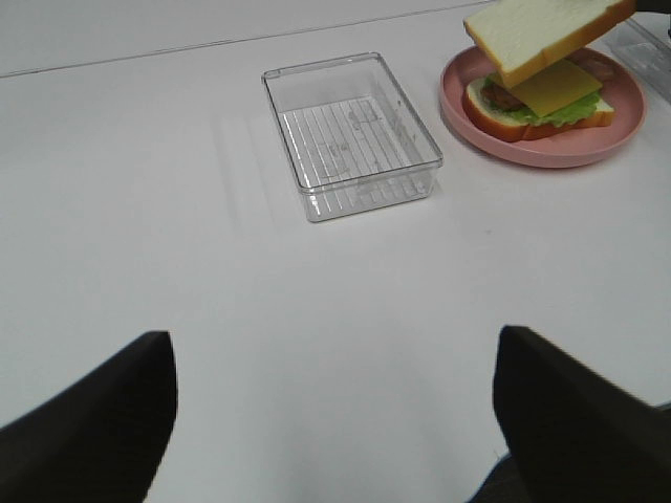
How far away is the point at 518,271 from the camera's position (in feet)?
1.43

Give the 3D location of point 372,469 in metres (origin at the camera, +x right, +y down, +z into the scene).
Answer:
(0.025, 0.155, 0.335)

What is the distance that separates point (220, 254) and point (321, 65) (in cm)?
24.0

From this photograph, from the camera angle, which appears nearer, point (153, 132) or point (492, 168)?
point (492, 168)

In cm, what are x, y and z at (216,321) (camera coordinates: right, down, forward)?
(-9.2, 7.3, 41.0)

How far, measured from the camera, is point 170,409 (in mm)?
117

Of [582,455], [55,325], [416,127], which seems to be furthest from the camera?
[416,127]

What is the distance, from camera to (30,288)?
1.423ft

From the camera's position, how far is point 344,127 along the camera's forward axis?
0.57m

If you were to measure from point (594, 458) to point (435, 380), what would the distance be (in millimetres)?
303

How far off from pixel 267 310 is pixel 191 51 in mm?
410

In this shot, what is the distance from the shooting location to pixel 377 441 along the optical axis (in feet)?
1.14

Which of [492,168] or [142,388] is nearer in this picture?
[142,388]

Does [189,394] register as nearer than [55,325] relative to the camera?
Yes

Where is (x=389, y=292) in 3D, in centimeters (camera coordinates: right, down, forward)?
(4.6, 5.3, 42.3)

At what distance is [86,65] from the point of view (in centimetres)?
65.4

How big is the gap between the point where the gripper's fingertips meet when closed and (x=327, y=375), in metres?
0.27

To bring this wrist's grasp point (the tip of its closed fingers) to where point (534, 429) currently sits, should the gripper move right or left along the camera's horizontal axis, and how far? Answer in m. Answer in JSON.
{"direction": "right", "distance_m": 0.039}

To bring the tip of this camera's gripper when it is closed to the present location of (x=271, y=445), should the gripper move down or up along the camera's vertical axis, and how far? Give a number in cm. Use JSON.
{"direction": "down", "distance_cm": 11.3}

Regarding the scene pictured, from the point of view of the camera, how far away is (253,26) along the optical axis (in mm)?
708

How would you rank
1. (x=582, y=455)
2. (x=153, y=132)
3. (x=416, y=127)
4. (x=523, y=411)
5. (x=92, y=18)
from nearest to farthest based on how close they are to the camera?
(x=582, y=455)
(x=523, y=411)
(x=416, y=127)
(x=153, y=132)
(x=92, y=18)

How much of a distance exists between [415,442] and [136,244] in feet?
0.94

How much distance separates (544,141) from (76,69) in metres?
0.56

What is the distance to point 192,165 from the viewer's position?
1.741 ft

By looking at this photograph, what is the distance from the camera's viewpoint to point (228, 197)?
0.50 meters

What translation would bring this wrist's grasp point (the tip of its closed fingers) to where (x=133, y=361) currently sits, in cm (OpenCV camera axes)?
(-3.8, -0.6, -2.1)

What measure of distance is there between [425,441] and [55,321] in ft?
0.97
